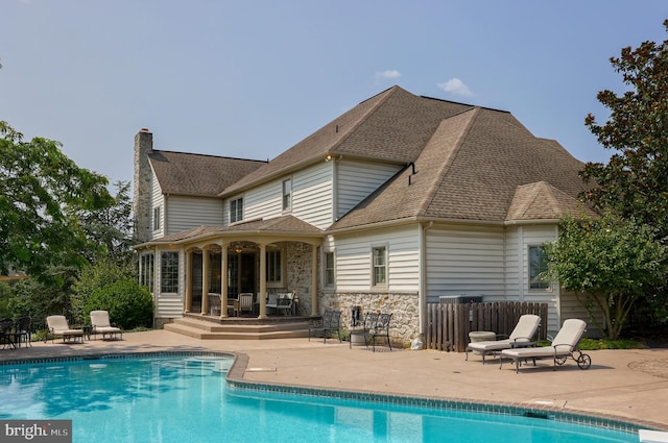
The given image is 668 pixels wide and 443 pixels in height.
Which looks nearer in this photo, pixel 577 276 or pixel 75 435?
pixel 75 435

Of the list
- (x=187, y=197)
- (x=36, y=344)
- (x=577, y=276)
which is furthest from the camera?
(x=187, y=197)

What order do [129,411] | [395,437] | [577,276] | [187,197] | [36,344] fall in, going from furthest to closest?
[187,197]
[36,344]
[577,276]
[129,411]
[395,437]

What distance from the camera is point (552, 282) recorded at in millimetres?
16672

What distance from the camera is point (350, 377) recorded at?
38.6ft

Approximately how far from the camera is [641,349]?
1575cm

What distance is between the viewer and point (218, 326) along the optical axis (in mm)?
19938

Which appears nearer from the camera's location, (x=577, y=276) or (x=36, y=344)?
(x=577, y=276)

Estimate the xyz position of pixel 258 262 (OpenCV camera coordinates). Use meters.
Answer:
(-3.19, 1.72, 25.55)

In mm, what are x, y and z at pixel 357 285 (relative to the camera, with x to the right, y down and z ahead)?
(738, 2000, 19016)

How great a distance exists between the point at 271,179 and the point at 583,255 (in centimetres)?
1316

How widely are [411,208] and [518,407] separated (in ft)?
27.6

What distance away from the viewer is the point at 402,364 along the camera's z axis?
13547mm

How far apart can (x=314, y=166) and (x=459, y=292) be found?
739cm

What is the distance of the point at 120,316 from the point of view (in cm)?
2412

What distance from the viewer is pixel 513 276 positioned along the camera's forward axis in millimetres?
17516

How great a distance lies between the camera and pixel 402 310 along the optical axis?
17000 millimetres

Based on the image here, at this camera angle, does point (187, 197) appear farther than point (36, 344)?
Yes

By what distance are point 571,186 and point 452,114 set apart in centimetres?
687

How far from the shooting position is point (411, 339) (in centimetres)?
1666

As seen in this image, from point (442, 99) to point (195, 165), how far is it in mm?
13366

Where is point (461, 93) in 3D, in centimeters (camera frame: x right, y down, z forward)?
(624, -626, 2952)

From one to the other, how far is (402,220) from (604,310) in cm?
608
